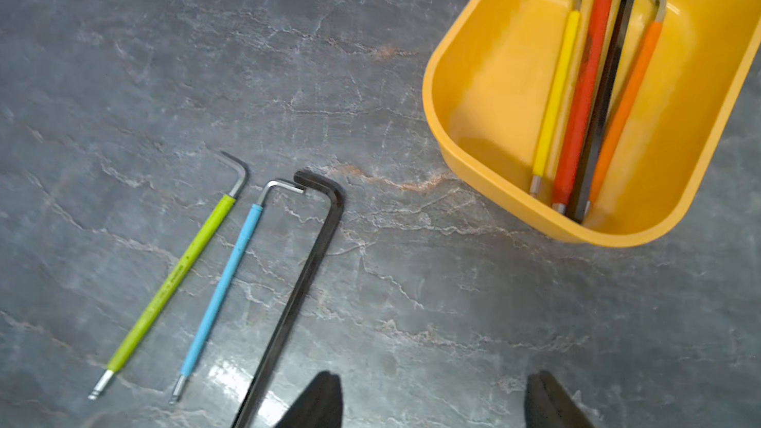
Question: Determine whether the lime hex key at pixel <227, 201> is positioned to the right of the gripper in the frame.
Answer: no

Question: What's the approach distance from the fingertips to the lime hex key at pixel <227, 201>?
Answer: 15.7 cm

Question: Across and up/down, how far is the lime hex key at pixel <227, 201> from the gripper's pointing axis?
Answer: 14.5 cm to the left, 2.4 cm down

